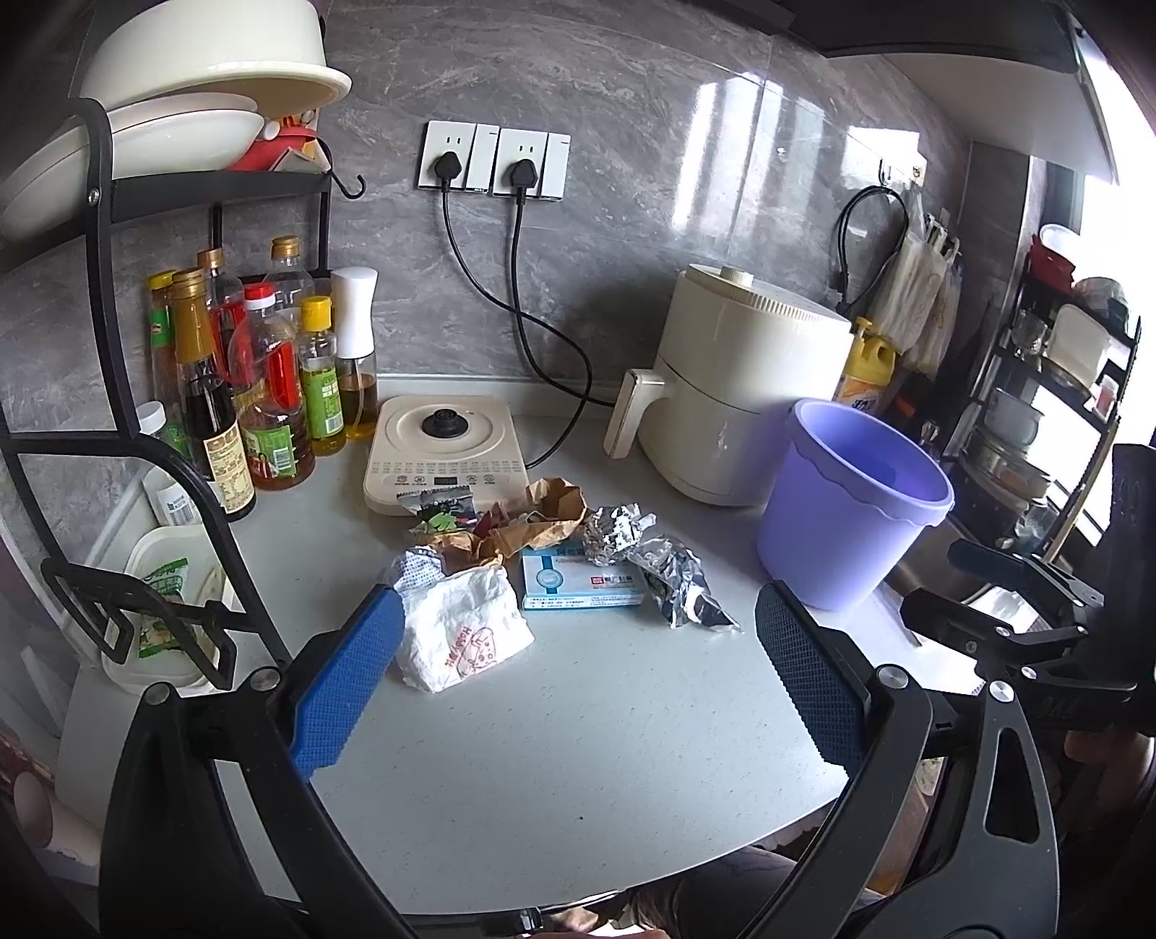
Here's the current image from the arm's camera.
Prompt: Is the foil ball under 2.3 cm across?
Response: no

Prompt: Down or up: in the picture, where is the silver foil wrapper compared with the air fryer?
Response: down

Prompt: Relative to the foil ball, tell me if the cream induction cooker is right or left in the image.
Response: left

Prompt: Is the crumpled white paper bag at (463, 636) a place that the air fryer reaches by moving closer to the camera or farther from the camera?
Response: closer

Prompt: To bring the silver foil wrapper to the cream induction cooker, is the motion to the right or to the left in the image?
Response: left

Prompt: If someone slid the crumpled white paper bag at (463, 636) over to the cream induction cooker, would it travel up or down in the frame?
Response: up

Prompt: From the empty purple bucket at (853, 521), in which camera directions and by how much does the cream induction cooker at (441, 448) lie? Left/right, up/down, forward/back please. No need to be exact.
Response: 39 cm left, 7 cm up, 16 cm forward

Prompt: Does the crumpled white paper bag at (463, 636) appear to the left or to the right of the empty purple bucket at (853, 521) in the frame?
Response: left

